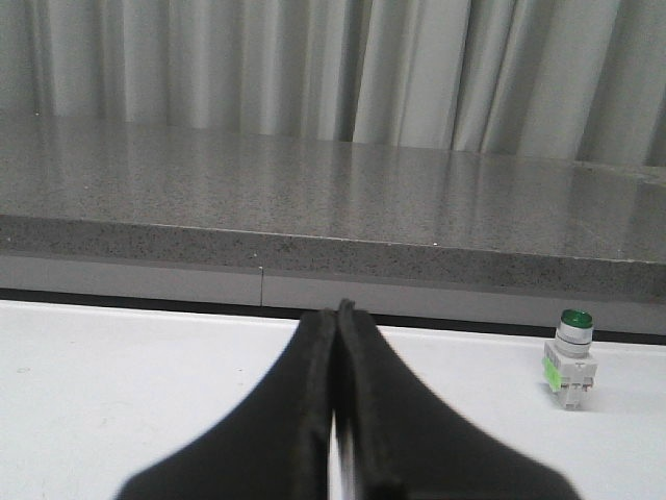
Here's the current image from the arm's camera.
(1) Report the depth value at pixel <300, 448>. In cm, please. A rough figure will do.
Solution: 7cm
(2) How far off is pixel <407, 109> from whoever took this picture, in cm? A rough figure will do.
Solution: 110cm
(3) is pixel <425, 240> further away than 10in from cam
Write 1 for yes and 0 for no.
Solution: 1
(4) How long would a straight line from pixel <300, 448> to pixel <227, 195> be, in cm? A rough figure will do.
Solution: 59cm
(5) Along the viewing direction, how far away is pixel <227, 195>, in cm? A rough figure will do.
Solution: 64cm
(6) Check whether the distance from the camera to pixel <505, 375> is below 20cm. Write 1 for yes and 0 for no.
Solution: 0
